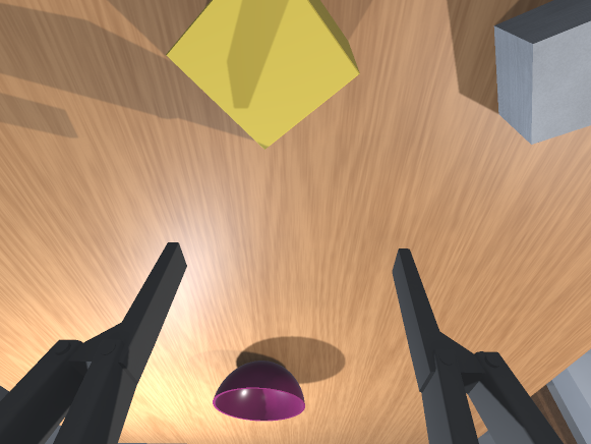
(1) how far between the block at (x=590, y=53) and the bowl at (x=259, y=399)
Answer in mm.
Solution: 473 mm
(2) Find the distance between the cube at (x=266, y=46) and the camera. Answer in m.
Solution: 0.115 m
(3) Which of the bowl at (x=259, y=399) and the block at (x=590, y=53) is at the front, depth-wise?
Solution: The block
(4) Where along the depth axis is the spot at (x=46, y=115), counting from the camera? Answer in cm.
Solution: 19.5 cm
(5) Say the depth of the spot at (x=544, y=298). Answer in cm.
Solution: 30.1 cm
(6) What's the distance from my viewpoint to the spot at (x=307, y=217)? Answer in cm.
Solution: 24.2 cm
